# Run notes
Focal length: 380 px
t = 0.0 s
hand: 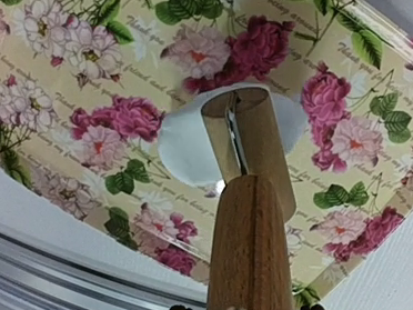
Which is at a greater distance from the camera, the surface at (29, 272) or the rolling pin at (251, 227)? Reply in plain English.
Of the surface at (29, 272) and the rolling pin at (251, 227), the camera is farther from the surface at (29, 272).
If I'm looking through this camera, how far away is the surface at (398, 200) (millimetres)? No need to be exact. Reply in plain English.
From the lens, the surface at (398, 200) is about 231 millimeters away.
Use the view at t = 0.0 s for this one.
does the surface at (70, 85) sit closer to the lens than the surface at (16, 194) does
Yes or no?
yes
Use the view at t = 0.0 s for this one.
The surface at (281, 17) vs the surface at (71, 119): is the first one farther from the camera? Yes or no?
no
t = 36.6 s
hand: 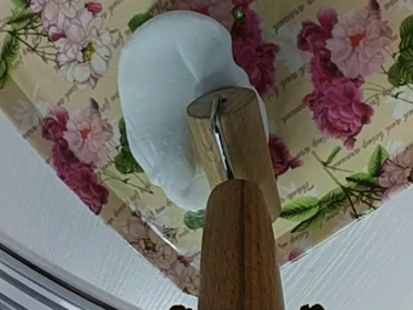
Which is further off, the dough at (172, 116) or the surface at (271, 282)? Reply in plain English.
Ranking the dough at (172, 116) and the surface at (271, 282) by depth, the farther comes out as the dough at (172, 116).
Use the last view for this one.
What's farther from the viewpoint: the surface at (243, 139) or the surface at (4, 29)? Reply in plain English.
Of the pair the surface at (243, 139) and the surface at (4, 29), the one farther out is the surface at (4, 29).
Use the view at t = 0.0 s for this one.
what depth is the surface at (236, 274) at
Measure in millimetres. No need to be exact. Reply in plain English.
The surface at (236, 274) lies at roughly 94 millimeters from the camera.
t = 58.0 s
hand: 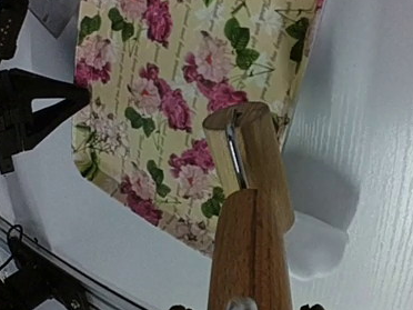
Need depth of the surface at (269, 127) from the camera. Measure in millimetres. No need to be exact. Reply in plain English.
From where the picture was taken, the surface at (269, 127) is about 165 millimeters away.
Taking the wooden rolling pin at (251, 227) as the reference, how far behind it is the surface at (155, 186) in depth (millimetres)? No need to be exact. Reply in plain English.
Behind the wooden rolling pin at (251, 227), at a greater camera distance, sits the surface at (155, 186), by 230 millimeters.
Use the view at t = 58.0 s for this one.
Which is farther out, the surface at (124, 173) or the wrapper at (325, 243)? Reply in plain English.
Of the surface at (124, 173) and the wrapper at (325, 243), the one farther from the camera is the surface at (124, 173).
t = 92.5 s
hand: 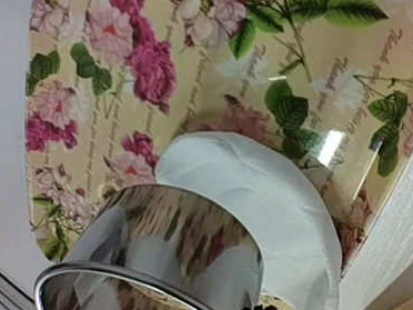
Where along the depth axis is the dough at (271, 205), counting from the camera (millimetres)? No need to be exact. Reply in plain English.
The range from the camera to the dough at (271, 205) is 178 millimeters.
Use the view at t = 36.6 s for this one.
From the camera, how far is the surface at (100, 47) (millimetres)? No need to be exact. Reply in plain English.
Looking through the camera, the surface at (100, 47) is about 186 millimeters away.
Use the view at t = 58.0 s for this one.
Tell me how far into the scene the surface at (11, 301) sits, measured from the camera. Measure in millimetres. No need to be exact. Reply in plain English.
The surface at (11, 301) has a depth from the camera of 477 millimeters.
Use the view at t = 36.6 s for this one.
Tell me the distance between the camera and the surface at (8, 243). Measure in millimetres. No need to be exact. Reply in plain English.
The surface at (8, 243) is at a depth of 265 millimeters.
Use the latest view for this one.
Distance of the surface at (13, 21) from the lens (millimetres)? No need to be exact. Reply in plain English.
The camera's distance to the surface at (13, 21) comes out to 235 millimeters.
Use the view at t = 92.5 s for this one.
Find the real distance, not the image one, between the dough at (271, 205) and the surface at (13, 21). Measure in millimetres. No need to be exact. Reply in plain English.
The segment joining the dough at (271, 205) and the surface at (13, 21) has a length of 210 millimeters.
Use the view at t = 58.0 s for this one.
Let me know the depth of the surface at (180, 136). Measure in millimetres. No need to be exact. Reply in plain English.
The depth of the surface at (180, 136) is 318 millimeters.
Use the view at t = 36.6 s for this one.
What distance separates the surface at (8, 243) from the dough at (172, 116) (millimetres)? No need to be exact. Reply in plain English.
From the surface at (8, 243) to the dough at (172, 116) it is 191 millimeters.
